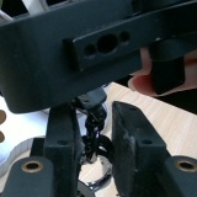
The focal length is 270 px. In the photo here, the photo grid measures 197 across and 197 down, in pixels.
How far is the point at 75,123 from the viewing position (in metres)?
0.110

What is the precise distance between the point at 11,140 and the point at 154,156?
0.230 metres

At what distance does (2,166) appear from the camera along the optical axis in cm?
26.1

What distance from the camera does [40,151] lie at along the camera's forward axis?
0.102m

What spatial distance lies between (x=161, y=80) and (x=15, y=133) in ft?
0.738

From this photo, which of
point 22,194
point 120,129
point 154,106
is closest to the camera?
point 22,194

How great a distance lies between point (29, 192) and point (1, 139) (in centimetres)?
20.1

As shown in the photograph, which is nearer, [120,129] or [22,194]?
[22,194]

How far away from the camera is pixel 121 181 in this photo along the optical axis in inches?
4.28

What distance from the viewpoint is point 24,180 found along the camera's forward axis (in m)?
0.077

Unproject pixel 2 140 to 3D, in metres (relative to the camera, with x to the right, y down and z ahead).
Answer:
(-0.096, 0.043, 0.259)

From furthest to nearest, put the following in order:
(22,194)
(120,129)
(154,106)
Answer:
(154,106) → (120,129) → (22,194)

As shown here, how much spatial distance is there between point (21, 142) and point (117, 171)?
0.672 feet

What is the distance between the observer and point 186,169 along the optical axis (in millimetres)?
88

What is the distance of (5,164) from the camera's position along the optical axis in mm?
265

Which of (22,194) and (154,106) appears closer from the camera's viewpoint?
(22,194)

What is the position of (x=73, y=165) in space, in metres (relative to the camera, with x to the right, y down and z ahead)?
(-0.009, 0.024, 0.094)

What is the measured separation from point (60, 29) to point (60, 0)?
1220 millimetres

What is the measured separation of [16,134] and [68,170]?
227mm

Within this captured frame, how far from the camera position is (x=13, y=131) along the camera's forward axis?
1.004 ft

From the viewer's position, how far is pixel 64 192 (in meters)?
0.096

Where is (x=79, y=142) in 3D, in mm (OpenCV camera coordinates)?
(-8, 18, 108)
